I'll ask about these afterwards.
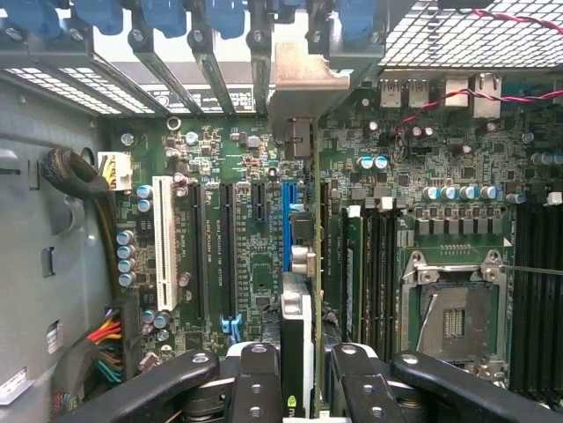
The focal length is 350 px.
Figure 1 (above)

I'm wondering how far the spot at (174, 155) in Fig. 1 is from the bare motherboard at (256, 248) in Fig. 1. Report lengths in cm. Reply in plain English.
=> The bare motherboard at (256, 248) in Fig. 1 and the spot at (174, 155) in Fig. 1 sit about 8.0 cm from each other.
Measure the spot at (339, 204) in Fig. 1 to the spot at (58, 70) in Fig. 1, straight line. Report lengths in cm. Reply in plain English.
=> The vector from the spot at (339, 204) in Fig. 1 to the spot at (58, 70) in Fig. 1 has a length of 16.9 cm.
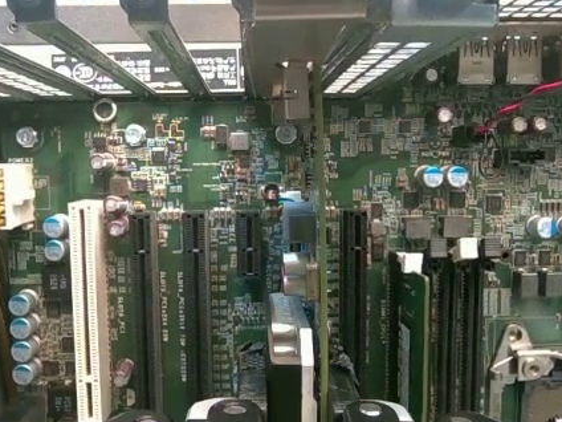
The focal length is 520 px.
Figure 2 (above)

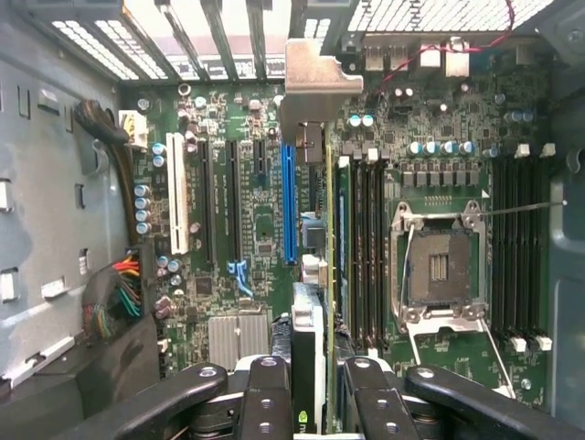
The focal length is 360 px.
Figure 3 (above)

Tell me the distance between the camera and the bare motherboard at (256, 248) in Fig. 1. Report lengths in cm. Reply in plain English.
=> Along the camera's viewing axis, the bare motherboard at (256, 248) in Fig. 1 is 23.5 cm out.
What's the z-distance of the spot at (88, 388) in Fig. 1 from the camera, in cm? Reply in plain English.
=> The range from the camera to the spot at (88, 388) in Fig. 1 is 18.8 cm.
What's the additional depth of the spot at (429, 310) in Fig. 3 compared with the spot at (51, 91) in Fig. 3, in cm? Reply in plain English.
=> The camera's distance to the spot at (429, 310) in Fig. 3 is greater than its distance to the spot at (51, 91) in Fig. 3 by 9.6 cm.
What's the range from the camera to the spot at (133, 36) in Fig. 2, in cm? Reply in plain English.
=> The range from the camera to the spot at (133, 36) in Fig. 2 is 19.9 cm.
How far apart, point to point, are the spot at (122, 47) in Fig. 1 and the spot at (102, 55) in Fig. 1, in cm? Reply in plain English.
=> A straight line from the spot at (122, 47) in Fig. 1 to the spot at (102, 55) in Fig. 1 would be 0.8 cm long.
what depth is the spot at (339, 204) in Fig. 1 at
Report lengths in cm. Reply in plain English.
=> The spot at (339, 204) in Fig. 1 is at a depth of 23.5 cm.
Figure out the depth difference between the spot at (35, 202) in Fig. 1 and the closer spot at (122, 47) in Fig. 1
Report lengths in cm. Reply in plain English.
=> The depth gap between the spot at (122, 47) in Fig. 1 and the farther spot at (35, 202) in Fig. 1 is 3.6 cm.
